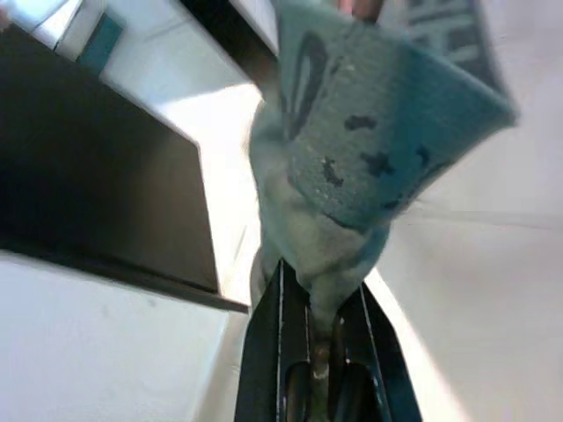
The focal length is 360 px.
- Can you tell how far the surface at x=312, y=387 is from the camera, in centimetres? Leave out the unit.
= 7.1
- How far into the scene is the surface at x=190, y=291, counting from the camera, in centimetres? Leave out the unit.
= 89.6
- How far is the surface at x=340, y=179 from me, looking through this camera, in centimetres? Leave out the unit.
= 6.7
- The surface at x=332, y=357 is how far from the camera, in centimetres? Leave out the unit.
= 7.2
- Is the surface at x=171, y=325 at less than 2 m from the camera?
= yep
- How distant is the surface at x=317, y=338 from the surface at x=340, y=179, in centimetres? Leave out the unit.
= 3.3
